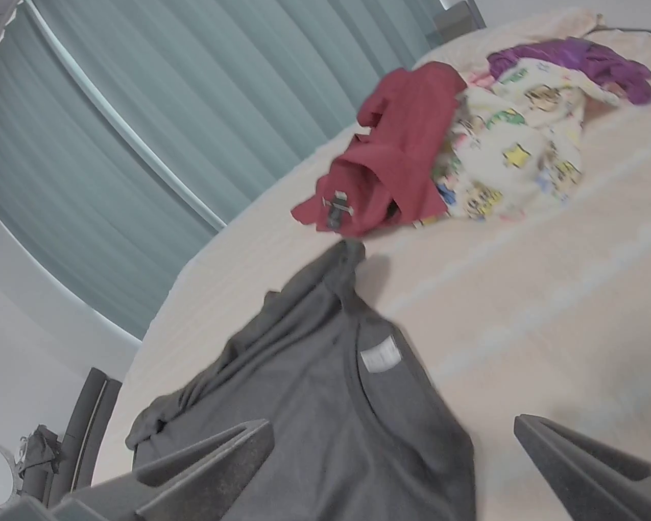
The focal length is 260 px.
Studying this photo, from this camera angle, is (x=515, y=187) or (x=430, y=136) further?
(x=430, y=136)

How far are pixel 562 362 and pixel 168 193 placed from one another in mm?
1926

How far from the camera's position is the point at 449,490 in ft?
0.317

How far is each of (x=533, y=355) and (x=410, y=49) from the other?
64.62 inches

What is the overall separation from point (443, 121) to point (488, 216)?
0.107 m

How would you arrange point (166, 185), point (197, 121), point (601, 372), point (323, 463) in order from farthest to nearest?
point (166, 185)
point (197, 121)
point (323, 463)
point (601, 372)

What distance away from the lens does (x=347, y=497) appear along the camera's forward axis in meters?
0.129

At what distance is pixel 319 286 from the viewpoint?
0.277 meters

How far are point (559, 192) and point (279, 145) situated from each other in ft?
4.934

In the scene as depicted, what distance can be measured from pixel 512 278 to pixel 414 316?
0.082 m

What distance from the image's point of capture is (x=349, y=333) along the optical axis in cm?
22.8

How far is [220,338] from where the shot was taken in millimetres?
445

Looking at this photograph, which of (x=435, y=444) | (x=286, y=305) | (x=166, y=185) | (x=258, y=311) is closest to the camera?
(x=435, y=444)

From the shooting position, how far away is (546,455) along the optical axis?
0.154ft

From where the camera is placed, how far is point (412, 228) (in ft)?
0.924

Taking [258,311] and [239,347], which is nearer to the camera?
[239,347]

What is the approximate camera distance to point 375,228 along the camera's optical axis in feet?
1.090

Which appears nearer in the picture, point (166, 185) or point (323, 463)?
point (323, 463)

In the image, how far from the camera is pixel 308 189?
2.376ft

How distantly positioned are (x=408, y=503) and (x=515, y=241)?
0.662 ft

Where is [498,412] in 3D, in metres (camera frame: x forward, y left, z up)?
(0.109, -0.092, -0.083)

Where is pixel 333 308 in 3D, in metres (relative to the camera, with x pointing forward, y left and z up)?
(0.259, -0.007, -0.047)

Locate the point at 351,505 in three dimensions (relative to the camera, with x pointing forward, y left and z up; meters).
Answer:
(0.124, -0.008, -0.151)
